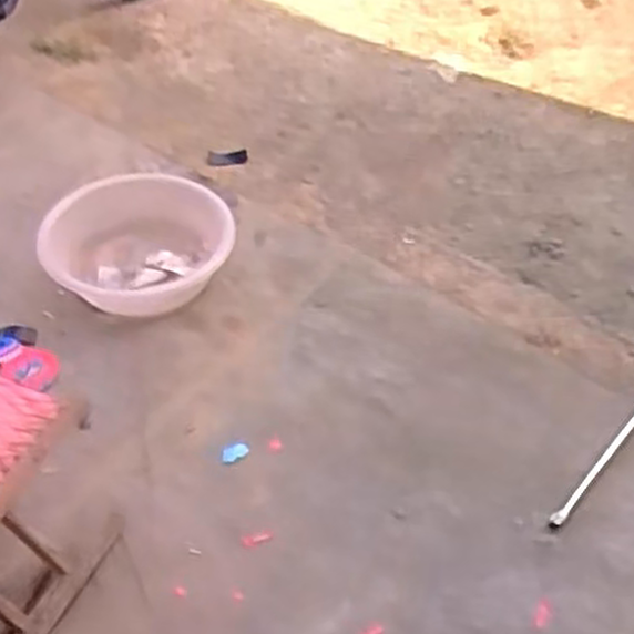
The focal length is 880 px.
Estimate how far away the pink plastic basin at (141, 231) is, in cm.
165.7
